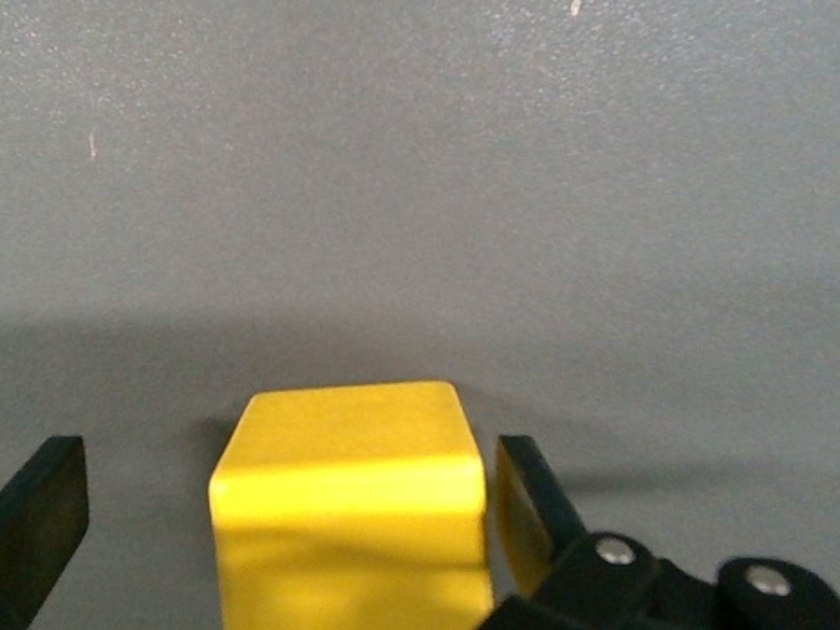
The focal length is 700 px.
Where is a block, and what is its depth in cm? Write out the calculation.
Pixel: (347, 491)
Endpoints: (213, 526), (483, 509)
Span in pixels = √((483 - 213)² + (526 - 509)²) = 271 px
Physical span ≈ 4.7 cm
Distance from the camera = focal length · physical span / span in pixels = 700 · 4.7 / 271 = 12.1 cm
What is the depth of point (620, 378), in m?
0.171
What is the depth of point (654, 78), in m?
0.169
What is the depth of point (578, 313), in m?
0.171
